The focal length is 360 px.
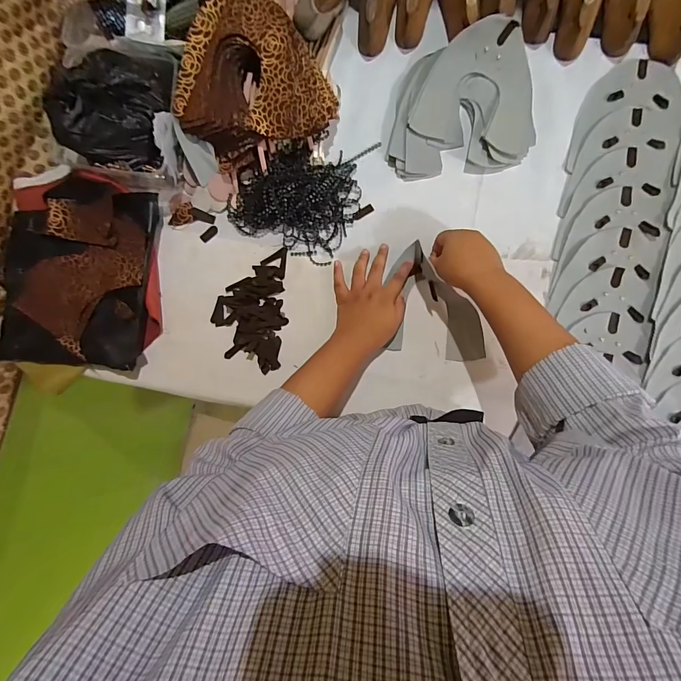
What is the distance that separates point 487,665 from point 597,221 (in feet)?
1.741

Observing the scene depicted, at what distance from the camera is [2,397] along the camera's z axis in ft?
1.913

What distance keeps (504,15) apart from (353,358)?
478 millimetres

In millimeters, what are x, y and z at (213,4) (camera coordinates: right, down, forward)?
(-156, -413, 448)

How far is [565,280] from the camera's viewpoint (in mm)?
480

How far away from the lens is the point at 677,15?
456 millimetres

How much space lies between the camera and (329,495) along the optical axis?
0.191m

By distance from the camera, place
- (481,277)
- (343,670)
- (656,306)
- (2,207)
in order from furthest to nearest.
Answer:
(2,207)
(656,306)
(481,277)
(343,670)

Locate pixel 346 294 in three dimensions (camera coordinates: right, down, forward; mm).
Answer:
(8, -61, 478)

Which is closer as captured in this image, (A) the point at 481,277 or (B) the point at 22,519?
(A) the point at 481,277

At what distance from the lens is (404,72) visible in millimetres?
516

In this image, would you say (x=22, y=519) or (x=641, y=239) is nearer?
(x=641, y=239)

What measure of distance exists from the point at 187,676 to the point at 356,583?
0.079 metres

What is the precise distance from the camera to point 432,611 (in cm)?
14.6

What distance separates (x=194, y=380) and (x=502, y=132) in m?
0.530

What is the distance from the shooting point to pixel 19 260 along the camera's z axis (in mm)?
525

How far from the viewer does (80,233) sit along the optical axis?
0.515 m

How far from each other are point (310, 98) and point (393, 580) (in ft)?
1.660

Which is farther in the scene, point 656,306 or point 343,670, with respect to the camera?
point 656,306

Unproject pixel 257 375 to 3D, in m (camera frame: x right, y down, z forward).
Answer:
(-0.114, 0.048, 0.499)

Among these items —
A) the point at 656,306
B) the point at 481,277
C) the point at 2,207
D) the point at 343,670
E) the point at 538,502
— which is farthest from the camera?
the point at 2,207

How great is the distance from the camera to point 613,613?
14.1 centimetres

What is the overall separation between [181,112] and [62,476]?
785 millimetres
